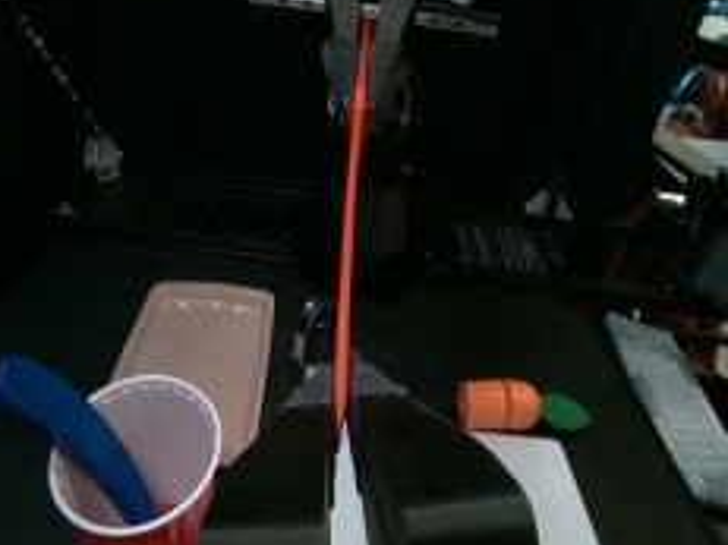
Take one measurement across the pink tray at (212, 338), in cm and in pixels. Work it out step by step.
True size ≈ 15.4 cm
Opposite edges: (122, 360), (263, 380)
Apparent size = sqrt((263 - 122)^2 + (380 - 360)^2) = 142 px
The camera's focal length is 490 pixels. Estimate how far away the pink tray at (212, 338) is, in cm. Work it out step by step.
Distance from the camera = focal length * true size / apparent size = 490 * 15.4 / 142 = 53.1 cm
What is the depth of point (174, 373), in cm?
52.6
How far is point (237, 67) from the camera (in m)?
0.826
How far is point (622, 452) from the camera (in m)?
0.510
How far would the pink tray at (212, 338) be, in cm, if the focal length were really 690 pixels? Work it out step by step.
Distance from the camera = focal length * true size / apparent size = 690 * 15.4 / 142 = 74.8 cm
